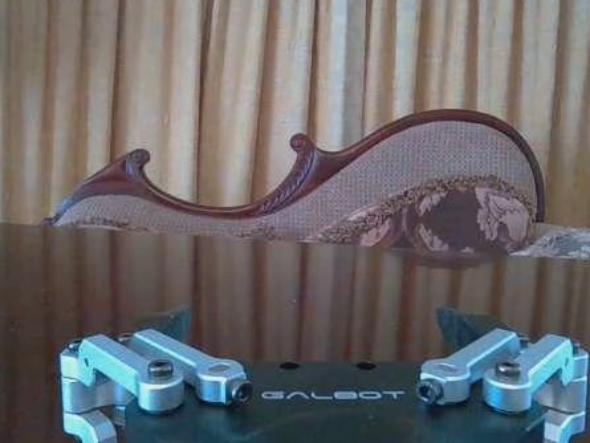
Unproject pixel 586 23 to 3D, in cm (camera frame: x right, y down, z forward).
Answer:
(124.6, -84.8, 217.5)

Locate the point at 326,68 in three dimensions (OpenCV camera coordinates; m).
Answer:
(0.137, -0.661, 2.210)

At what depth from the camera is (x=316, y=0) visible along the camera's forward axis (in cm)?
219.4

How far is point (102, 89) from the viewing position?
2300 mm

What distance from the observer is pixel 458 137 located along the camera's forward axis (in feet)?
5.528

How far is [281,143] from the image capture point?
227.0cm

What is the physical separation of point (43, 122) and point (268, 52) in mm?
1080

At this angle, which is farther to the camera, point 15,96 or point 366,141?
point 15,96

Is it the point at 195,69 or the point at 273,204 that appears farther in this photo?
the point at 195,69

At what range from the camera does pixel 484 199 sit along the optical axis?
1.465 metres

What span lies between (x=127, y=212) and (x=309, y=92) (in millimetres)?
964

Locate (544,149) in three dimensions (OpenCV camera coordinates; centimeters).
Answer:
(107.2, -31.2, 222.2)

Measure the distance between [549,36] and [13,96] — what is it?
2385 millimetres

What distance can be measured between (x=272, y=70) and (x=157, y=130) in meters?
0.587

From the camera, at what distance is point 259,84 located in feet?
7.417

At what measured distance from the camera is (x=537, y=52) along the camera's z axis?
2190mm

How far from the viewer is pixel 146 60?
228.3cm

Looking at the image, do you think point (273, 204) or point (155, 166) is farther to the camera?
point (155, 166)

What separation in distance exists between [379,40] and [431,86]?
0.998ft

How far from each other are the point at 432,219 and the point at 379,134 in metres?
0.403

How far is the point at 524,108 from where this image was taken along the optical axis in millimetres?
2224
